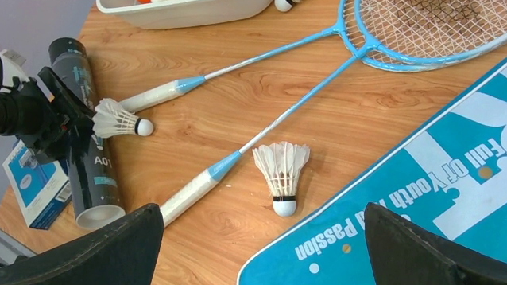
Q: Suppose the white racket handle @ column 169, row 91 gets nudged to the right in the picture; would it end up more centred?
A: Yes
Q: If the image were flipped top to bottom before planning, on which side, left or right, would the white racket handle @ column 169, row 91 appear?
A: Left
